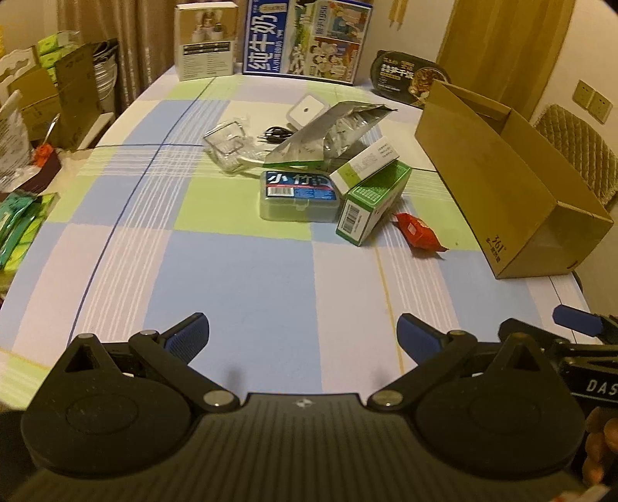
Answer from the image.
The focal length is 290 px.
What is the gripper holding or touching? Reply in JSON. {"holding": null, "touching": null}
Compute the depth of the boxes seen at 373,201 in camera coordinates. That's 26.0 centimetres.
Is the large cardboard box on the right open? Yes, it's open.
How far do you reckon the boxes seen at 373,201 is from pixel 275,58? Straight line: 51.0 centimetres.
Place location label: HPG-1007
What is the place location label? HPG-1007
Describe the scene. A table with a pastel checked cover holds a small group of packages, including a clear plastic container, a green and white box and a small red packet. A large open cardboard box sits at the right, with more cartons at the far end. A black gripper is in the foreground, and part of another device and some fingers show at the right edge.
